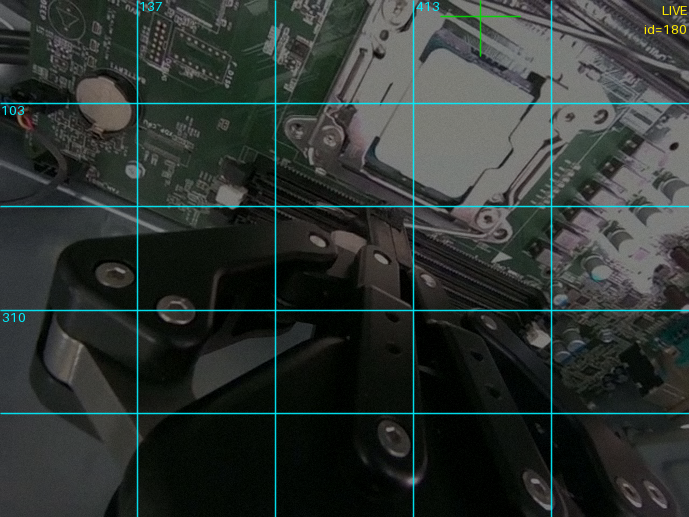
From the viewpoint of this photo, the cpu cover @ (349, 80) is 14.4 cm away.
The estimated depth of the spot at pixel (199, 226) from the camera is 19.1 cm.
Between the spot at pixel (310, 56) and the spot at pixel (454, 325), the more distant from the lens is the spot at pixel (310, 56).
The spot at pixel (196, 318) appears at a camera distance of 7.1 cm.
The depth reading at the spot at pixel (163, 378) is 6.9 cm.
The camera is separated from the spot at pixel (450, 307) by 11.7 cm.
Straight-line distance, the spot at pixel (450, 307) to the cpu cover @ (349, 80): 8.3 cm.
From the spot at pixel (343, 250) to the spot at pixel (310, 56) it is 7.1 cm.
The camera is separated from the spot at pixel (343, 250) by 12.4 cm.
